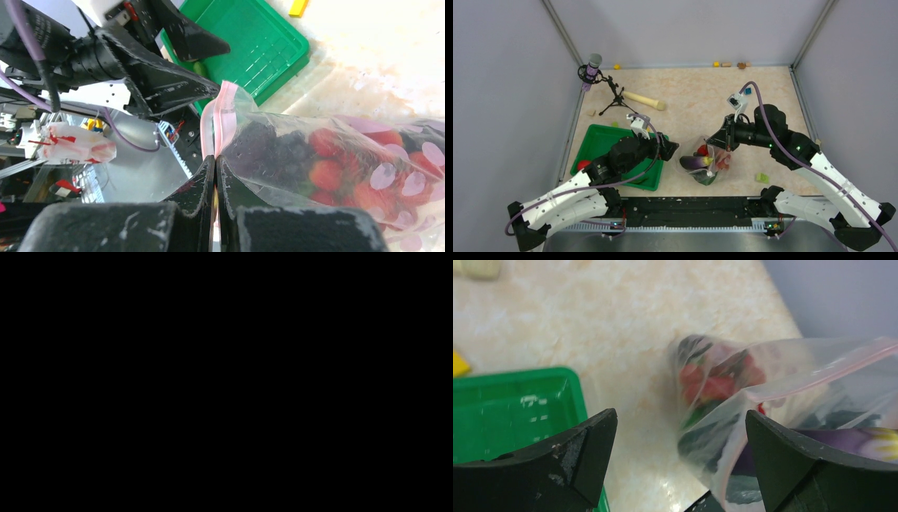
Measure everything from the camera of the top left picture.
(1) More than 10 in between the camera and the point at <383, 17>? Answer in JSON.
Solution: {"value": true}
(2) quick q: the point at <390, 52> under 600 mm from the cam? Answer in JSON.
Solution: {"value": true}
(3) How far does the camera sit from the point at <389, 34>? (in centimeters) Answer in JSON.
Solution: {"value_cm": 35.7}
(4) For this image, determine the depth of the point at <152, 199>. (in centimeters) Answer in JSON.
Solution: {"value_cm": 62.2}
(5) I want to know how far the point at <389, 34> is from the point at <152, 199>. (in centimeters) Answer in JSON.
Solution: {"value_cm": 63.3}
